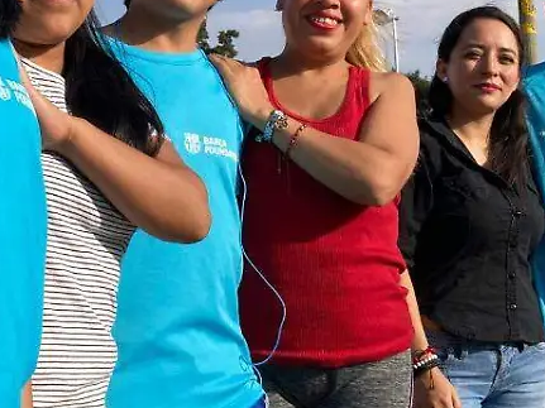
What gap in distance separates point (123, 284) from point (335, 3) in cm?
111

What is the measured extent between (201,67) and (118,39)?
0.23m

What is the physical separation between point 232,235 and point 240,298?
43 cm

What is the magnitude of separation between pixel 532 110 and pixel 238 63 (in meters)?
1.32

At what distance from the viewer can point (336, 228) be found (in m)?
3.16

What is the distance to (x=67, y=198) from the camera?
2.21 metres

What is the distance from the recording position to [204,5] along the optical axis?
2950 millimetres

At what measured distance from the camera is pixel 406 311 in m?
3.29

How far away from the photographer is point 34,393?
6.96ft

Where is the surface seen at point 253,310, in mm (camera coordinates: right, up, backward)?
(-50, -269, -3143)

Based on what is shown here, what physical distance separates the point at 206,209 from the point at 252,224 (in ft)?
2.56

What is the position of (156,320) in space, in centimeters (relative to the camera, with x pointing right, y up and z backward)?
(-25, -24, -258)

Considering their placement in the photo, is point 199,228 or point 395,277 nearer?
point 199,228

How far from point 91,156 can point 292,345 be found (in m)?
1.11

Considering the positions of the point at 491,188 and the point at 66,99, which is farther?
the point at 491,188

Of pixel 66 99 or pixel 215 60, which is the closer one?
pixel 66 99

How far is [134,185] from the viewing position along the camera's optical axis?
219 cm

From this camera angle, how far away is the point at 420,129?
3850 millimetres

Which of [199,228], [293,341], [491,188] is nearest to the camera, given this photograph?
[199,228]

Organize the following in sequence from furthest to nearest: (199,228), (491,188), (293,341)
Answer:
(491,188)
(293,341)
(199,228)

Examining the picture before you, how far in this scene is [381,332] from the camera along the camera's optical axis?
3.16m

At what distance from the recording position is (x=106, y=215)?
2302 mm

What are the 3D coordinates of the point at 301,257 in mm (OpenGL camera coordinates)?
(72, -133, -3124)
